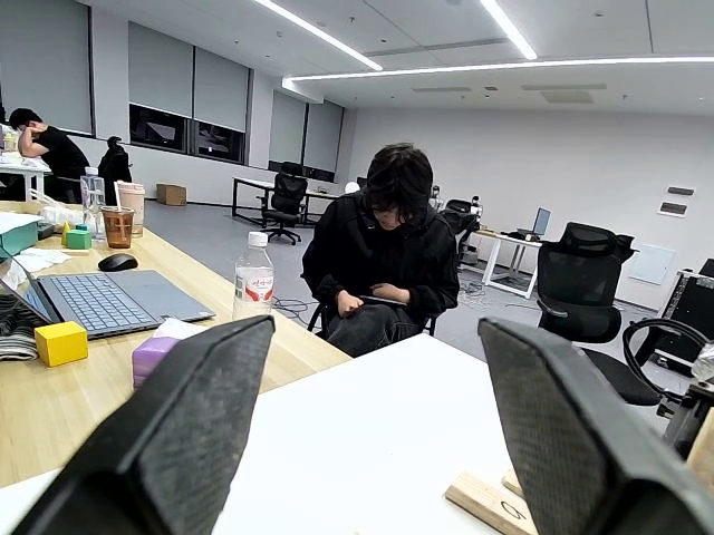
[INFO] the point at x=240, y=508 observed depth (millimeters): 334
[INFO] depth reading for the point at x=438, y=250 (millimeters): 1114
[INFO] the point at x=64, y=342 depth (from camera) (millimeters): 497
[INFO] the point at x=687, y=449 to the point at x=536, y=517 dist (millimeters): 253
